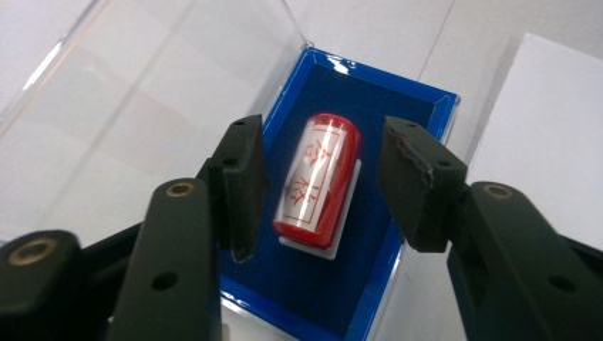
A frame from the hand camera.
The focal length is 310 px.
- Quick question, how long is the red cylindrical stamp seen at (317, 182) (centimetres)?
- That's around 5.0 centimetres.
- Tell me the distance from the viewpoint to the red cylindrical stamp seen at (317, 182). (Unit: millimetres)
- Depth: 113 millimetres.
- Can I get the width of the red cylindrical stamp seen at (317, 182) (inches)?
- It measures about 0.9 inches.
